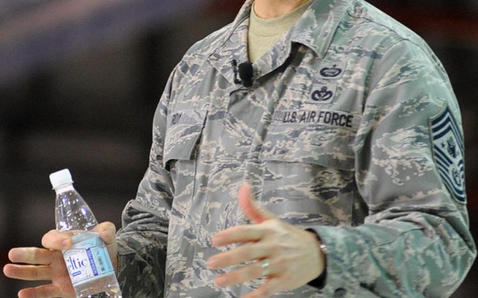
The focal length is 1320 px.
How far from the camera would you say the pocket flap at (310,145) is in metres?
About 1.96m
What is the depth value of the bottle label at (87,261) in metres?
About 1.99m
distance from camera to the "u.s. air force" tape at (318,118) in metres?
About 1.96m
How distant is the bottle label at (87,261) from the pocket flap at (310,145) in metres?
About 0.38m
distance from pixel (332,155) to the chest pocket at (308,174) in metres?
About 0.05m
